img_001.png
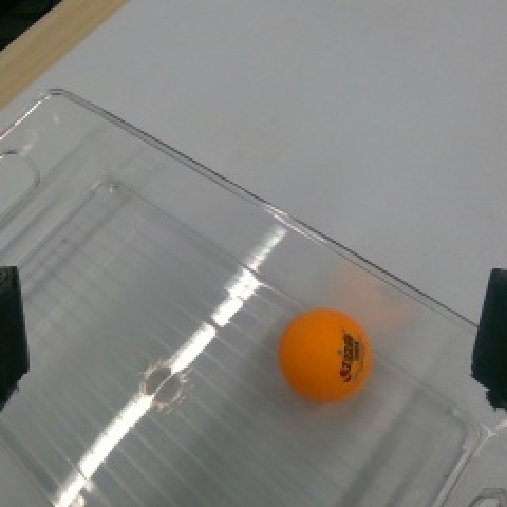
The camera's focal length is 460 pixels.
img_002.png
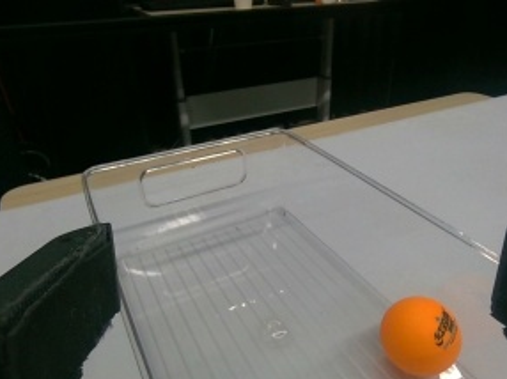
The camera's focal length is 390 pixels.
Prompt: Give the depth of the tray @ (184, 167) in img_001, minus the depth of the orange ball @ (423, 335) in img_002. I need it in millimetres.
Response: 108 mm

